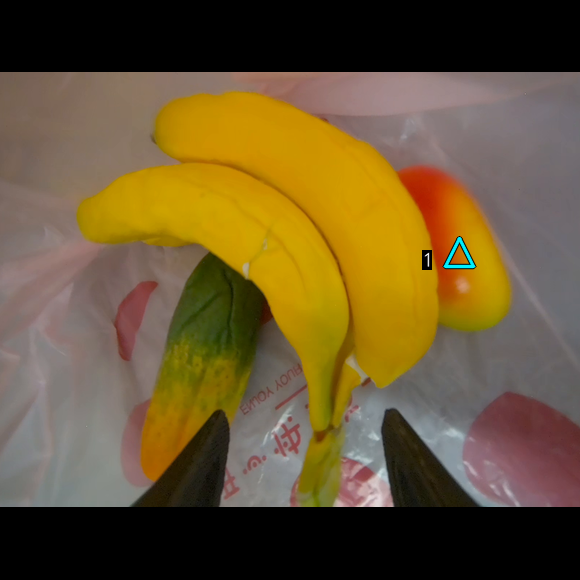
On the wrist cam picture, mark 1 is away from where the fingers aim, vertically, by 2.0 in up.
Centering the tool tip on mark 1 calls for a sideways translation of 2.6 in to the right.
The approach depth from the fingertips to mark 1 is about 1.5 in.
